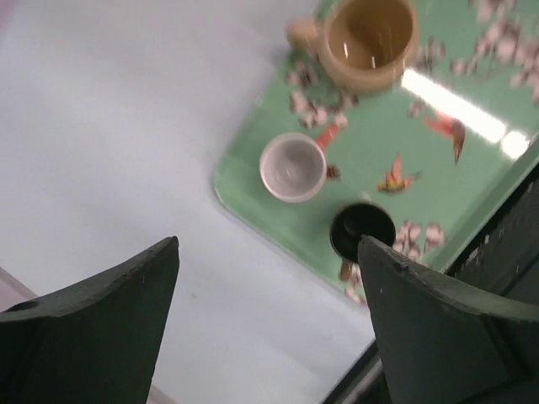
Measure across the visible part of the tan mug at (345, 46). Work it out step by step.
Real size ≈ 13.4 cm
Edge pixels: (291, 46), (418, 46)
Apparent size = 418 − 291 = 127 px
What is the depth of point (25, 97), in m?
0.498
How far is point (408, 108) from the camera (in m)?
0.395
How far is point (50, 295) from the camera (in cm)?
8.2
